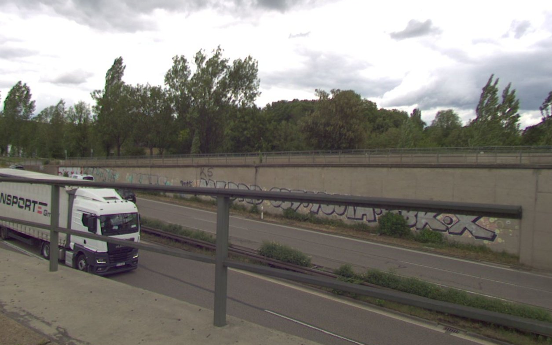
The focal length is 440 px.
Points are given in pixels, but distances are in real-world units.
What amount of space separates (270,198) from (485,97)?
20.9 m

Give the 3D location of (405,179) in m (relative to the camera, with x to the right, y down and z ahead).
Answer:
(9.46, 0.47, 34.32)

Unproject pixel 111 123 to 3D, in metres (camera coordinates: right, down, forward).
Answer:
(-25.48, -7.22, 64.90)

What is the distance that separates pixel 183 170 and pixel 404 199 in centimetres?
2419

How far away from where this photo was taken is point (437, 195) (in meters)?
33.1

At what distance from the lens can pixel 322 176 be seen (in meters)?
38.2

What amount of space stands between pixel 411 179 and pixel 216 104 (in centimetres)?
3819

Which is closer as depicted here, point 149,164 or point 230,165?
point 230,165

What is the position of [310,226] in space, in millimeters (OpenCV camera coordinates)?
(2746, 4310, 37012)

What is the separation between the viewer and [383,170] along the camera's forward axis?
35.2 m

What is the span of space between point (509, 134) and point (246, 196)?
26.5 m

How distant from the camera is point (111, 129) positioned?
6438 cm

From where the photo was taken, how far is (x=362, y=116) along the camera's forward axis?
4895 centimetres

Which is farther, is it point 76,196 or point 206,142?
point 206,142

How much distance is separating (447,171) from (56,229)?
84.8 feet

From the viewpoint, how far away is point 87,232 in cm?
2045

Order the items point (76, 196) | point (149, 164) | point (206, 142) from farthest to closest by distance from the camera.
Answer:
point (206, 142)
point (149, 164)
point (76, 196)

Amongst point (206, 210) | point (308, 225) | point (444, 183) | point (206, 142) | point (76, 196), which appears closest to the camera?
point (76, 196)

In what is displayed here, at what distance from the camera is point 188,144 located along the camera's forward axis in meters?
72.6

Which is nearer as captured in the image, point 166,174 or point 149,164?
point 166,174

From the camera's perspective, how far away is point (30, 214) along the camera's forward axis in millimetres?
23234

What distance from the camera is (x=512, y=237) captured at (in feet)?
101

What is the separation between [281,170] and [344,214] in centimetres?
700
